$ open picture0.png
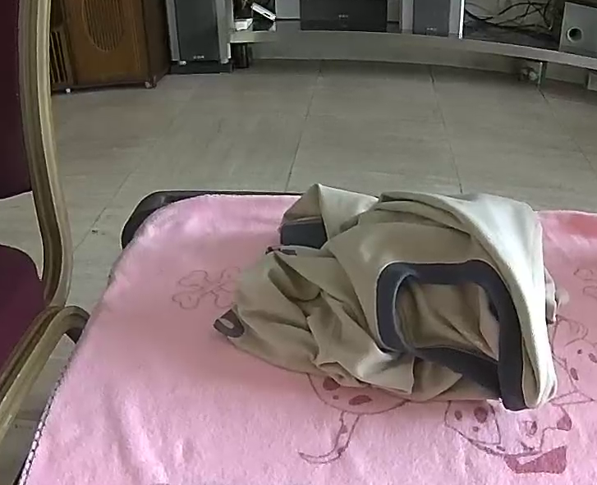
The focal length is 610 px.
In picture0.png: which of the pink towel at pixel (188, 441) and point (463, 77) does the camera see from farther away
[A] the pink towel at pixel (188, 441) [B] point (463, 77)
B
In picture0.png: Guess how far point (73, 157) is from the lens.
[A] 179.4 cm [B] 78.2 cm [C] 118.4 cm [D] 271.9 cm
A
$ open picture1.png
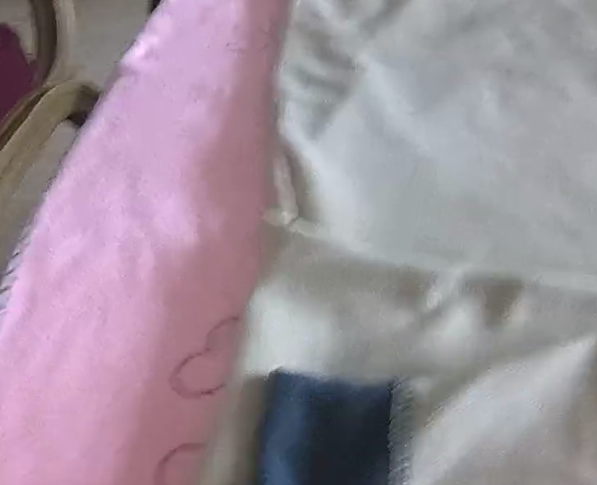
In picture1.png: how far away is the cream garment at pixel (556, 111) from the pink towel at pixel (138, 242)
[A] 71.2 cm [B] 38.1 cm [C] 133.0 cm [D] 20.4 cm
D
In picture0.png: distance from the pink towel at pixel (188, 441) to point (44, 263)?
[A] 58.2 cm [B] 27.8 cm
B
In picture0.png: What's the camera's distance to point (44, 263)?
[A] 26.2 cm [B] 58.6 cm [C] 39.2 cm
B
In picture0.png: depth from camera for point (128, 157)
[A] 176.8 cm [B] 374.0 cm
A
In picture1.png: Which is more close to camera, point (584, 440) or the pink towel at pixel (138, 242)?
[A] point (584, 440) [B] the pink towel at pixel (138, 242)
A
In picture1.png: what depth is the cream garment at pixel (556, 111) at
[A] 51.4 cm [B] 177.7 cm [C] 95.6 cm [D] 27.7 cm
D
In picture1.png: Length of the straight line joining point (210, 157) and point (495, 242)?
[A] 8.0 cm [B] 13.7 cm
B
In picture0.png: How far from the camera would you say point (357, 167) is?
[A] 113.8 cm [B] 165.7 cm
B
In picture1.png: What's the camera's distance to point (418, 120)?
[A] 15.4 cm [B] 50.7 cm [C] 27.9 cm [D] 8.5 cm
C
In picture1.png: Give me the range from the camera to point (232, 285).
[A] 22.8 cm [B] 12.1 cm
A
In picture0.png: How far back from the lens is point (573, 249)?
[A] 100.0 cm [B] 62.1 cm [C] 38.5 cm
B
